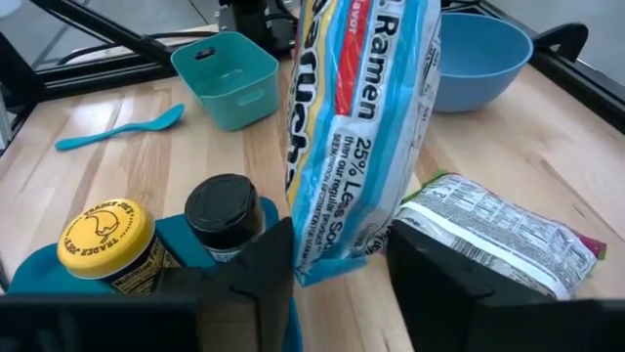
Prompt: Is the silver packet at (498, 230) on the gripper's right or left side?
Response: Right

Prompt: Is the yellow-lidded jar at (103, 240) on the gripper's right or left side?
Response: Left

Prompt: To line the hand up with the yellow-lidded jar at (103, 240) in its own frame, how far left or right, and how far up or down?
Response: 0.126 m to the left; 0.038 m down

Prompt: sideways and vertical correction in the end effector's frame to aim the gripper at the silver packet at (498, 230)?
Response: 0.122 m to the right; 0.059 m down

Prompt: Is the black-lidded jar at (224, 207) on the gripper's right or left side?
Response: Left

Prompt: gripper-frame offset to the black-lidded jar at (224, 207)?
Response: 0.063 m to the left; 0.027 m down; 0.073 m forward

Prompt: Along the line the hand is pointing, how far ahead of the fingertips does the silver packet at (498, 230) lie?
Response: Approx. 0.103 m

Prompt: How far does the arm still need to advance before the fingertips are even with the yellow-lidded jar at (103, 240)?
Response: Approx. 0.055 m

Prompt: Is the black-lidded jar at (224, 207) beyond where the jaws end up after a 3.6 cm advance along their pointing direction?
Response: Yes

